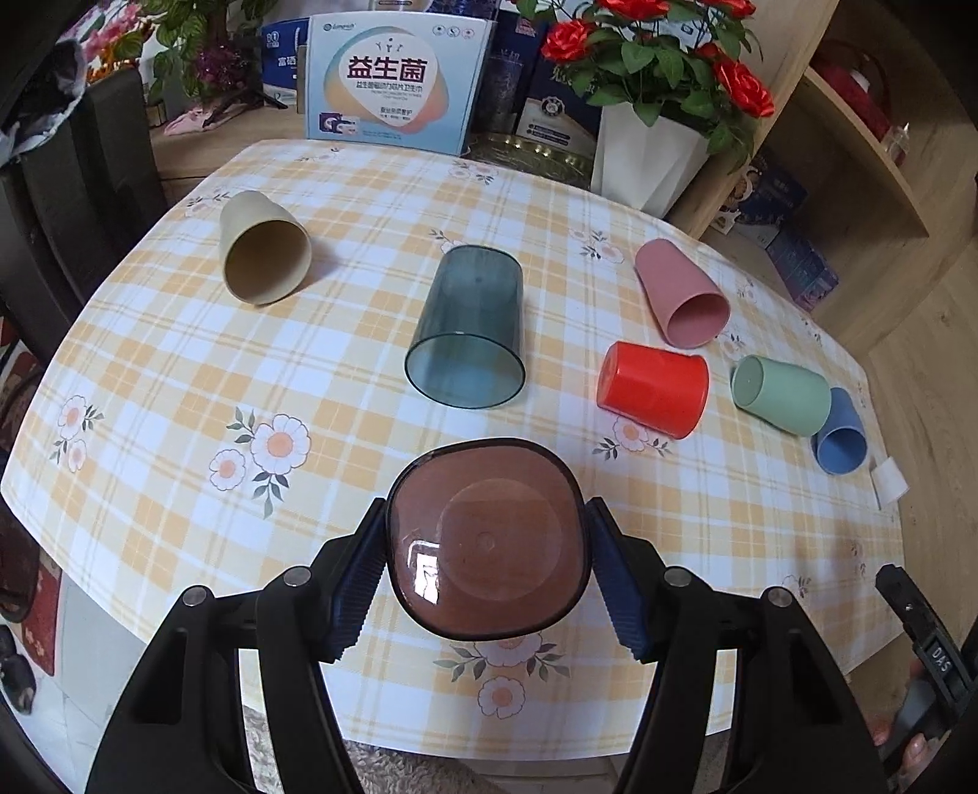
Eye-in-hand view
Given the translucent brown cup at (489, 540) and the beige cup at (263, 257), the farther one from the lens is the beige cup.
Measured along its longest side, the smoky blue cup at (467, 330) is about 10.8 centimeters.
Between the pink cup at (682, 293) and the checked tablecloth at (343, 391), the greater distance from the camera belongs to the pink cup.
Comparing how far the red cup at (654, 388) and the smoky blue cup at (467, 330) are from the camera, the nearer is the smoky blue cup.
